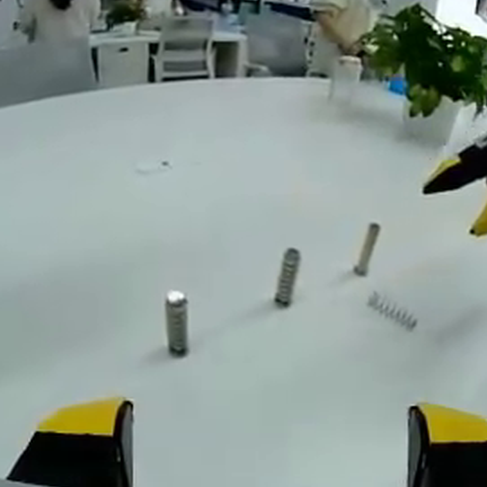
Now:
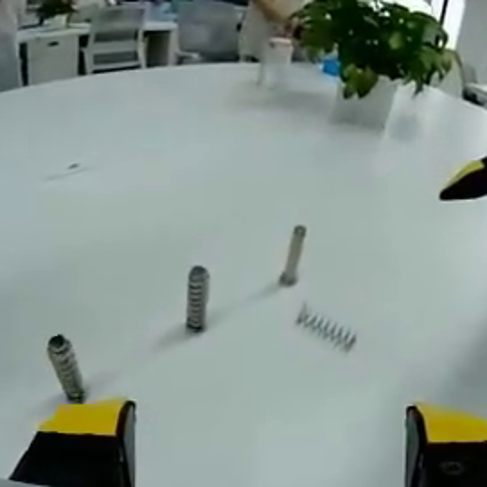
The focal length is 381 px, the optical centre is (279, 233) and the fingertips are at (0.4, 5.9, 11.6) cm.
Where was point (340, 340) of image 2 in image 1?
[404, 323]
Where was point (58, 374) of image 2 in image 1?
[168, 326]
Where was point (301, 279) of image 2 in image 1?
[370, 272]
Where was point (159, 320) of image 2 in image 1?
[250, 294]
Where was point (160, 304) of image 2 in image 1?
[251, 281]
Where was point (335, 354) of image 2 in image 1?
[399, 337]
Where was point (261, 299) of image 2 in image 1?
[337, 284]
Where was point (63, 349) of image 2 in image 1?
[180, 303]
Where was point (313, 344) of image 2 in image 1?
[381, 326]
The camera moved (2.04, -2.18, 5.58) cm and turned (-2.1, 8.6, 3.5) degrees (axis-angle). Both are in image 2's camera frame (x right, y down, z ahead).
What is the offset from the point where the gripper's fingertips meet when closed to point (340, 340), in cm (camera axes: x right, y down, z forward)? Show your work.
Same point in image 1: (404, 323)
Lens distortion: small
Without the rotation = (404, 323) rotated by (2.1, -8.6, -3.5) degrees = (347, 300)
Disparity in y = 300 - 340 = -40 px
Pixels from centre = 300 - 233 = 67 px
Depth = (focal length × move down - pixels from centre × move ahead) / disparity = (381 × (-2.18) - 67 × 5.58) / (-40) = (-830.58 - 373.86) / (-40) = -1204.44 / (-40) = 30.1 cm
Right of the camera ≈ 5.0 cm
Down from the camera ≈ 8.7 cm
From the fingertips = (right, down, depth) - fingertips = (5.0, 8.7, 30.1) - (0.4, 5.9, 11.6) = (4.6, 2.8, 18.5) cm
Would closing now pinch that exact spot? no
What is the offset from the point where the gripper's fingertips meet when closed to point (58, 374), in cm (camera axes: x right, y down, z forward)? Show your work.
Same point in image 1: (168, 326)
Lens distortion: too large to triangulate
Depth by eye ≈ 19.1 cm
Right of the camera ≈ -13.4 cm
Down from the camera ≈ 8.5 cm
From the fingertips = (right, down, depth) - fingertips = (-13.4, 8.5, 19.1) - (0.4, 5.9, 11.6) = (-13.8, 2.6, 7.5) cm
Would closing now pinch that exact spot? no
